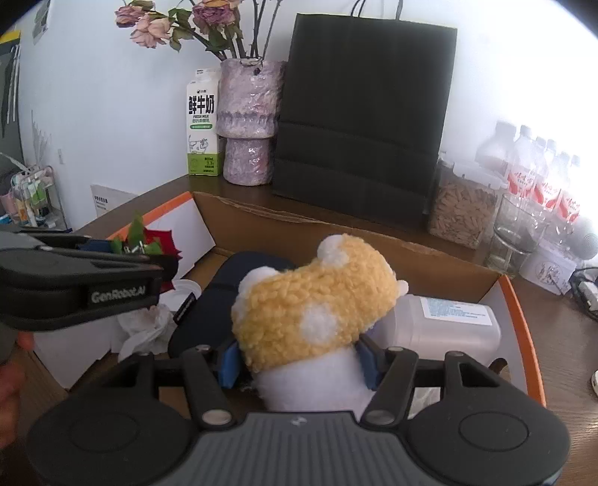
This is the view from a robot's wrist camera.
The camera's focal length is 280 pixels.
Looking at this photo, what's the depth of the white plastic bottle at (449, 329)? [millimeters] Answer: 157 mm
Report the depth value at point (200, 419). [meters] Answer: 0.054 m
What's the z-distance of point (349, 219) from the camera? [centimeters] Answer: 42.8 cm
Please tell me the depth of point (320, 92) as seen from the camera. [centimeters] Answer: 36.2 cm
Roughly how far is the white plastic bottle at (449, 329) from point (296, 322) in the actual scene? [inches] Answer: 4.3 in
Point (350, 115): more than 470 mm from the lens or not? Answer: no
